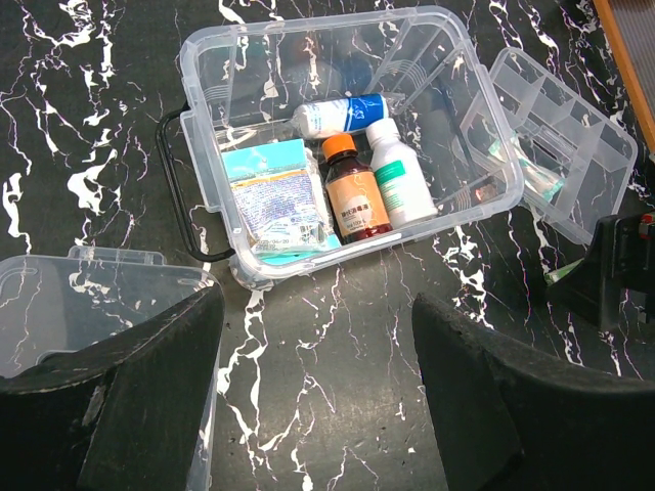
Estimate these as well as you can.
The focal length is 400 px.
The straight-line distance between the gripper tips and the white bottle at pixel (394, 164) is 24 centimetres.
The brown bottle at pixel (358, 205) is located 20 centimetres from the end effector's fingertips.
